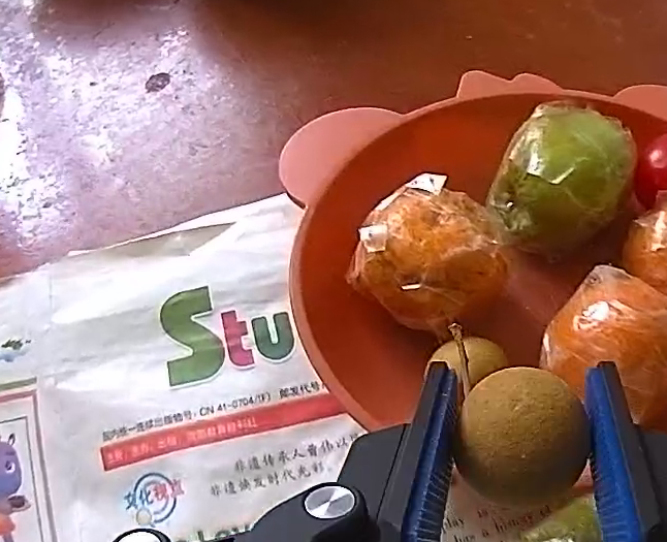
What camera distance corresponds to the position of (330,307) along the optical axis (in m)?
0.175

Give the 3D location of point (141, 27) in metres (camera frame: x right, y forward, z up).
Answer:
(-0.103, 0.297, 0.118)

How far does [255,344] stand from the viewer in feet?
0.628

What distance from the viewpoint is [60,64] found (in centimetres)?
28.8

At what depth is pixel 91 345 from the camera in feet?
0.642

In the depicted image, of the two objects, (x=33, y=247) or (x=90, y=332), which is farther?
(x=33, y=247)

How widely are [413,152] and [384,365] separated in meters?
0.074

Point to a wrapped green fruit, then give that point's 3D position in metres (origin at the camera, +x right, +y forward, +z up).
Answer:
(567, 179), at (0.066, 0.170, 0.026)

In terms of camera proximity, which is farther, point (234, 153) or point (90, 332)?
point (234, 153)

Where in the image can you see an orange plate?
[352,339]

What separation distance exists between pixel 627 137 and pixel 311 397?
0.409ft

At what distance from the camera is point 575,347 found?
14.7 cm

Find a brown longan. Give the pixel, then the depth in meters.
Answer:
[519,437], 0.100 meters

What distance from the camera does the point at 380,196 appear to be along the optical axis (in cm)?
20.1

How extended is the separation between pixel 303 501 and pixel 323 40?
23.3 centimetres

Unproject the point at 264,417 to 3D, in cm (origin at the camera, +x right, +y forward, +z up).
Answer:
(-2.1, 17.9, -4.1)

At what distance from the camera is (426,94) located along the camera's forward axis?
9.85 inches

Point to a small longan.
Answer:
(477,358)

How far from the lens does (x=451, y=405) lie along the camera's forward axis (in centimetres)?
11.1

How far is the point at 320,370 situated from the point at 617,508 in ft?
0.300

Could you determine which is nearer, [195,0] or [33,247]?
[33,247]
